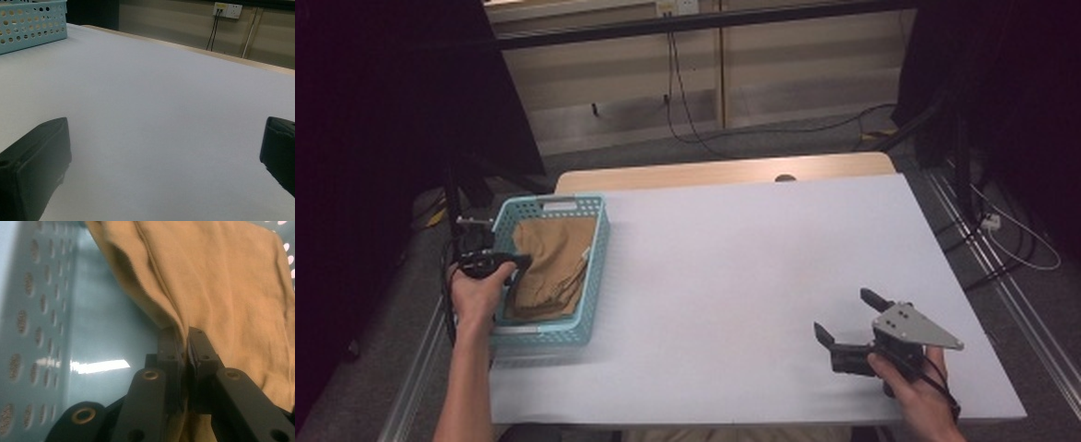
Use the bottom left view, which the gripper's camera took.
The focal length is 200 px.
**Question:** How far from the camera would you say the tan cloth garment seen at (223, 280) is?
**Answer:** ~14.2 cm

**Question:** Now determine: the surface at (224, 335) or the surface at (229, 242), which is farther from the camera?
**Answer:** The surface at (229, 242)

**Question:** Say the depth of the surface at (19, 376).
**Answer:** ~7.1 cm

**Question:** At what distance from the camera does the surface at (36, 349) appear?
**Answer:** ~8.5 cm

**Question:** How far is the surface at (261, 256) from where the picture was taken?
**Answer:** ~16.8 cm

